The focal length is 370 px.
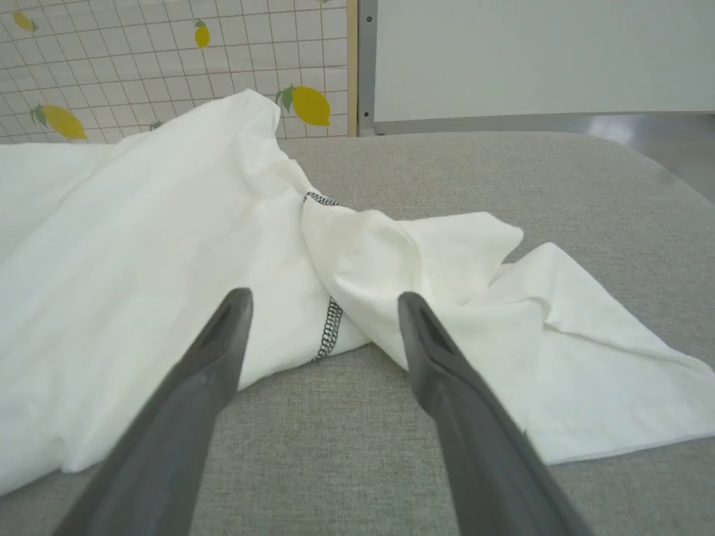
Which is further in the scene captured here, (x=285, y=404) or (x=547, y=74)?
(x=547, y=74)

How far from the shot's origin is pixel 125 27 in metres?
0.65

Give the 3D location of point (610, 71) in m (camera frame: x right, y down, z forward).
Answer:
(0.619, -0.485, 0.951)

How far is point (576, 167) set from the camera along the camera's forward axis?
1.093 ft

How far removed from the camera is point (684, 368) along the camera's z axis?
0.637 feet

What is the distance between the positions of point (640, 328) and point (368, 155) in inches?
8.99

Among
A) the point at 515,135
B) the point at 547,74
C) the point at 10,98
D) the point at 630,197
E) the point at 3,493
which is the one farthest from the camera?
the point at 547,74

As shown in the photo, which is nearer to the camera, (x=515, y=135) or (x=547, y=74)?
(x=515, y=135)

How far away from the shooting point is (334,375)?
0.565ft

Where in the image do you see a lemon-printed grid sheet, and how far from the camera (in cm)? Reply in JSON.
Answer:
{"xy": [59, 118], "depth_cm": 76.4}

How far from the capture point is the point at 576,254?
9.78 inches

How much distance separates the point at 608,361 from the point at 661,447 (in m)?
0.04

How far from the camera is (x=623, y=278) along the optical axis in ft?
0.77

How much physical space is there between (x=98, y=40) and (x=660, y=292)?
950mm

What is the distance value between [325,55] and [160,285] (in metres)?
0.69

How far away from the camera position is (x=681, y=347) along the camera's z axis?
0.21 meters

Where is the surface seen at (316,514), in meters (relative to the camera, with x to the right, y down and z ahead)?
(-0.015, 0.092, 0.133)

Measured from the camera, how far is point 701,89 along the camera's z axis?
0.99 meters
